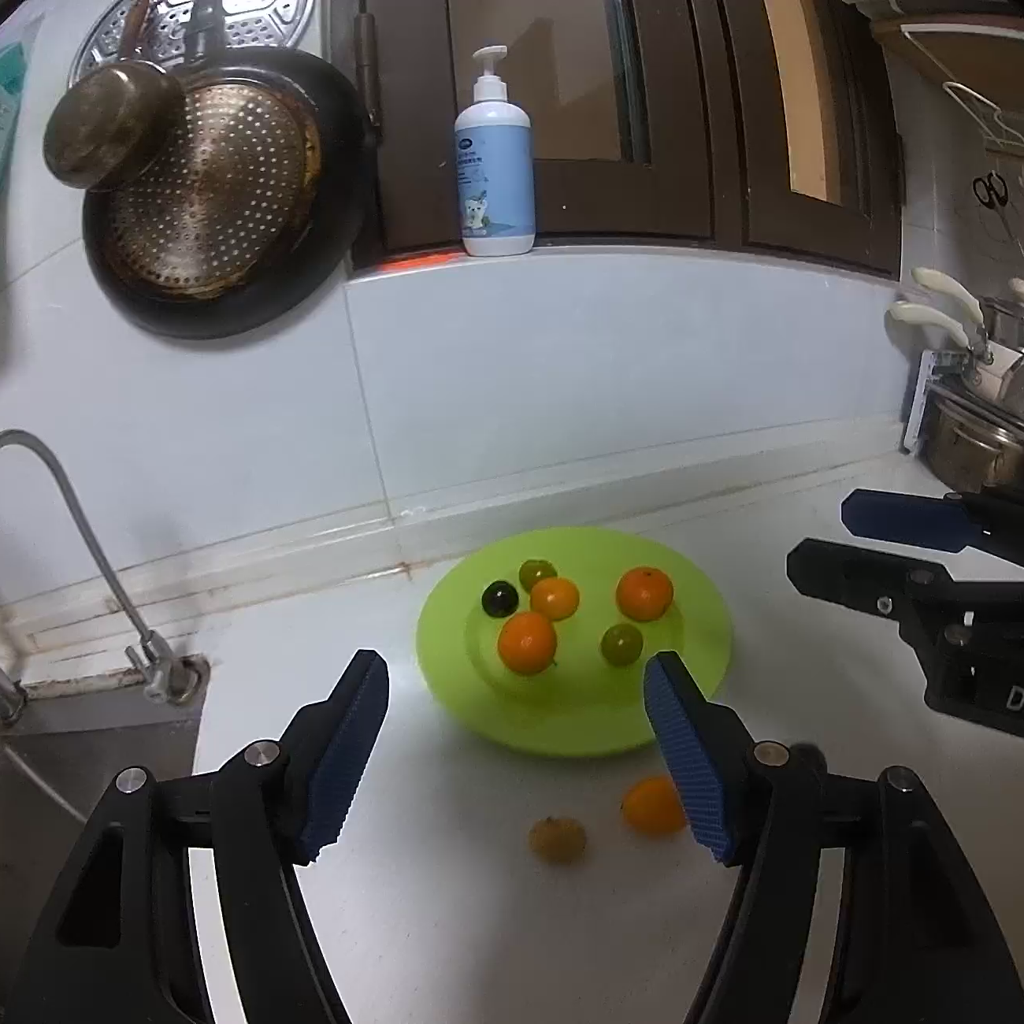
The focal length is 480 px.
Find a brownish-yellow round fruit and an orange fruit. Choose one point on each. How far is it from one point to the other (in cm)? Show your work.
Brownish-yellow round fruit: at (558, 840), depth ~ 19.6 cm
Orange fruit: at (528, 638), depth ~ 29.1 cm
Offset in the image plane ~ 8.3 cm
Depth offset = 29.1 - 19.6 = 9.5 cm
Total distance = sqrt(offset in the image plane**2 + depth offset**2) = sqrt(8.3**2 + 9.5**2) = 12.6 cm
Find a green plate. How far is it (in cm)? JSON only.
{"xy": [584, 706], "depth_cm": 28.1}
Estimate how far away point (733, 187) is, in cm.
37.8
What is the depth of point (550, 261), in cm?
32.7
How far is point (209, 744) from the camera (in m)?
0.264
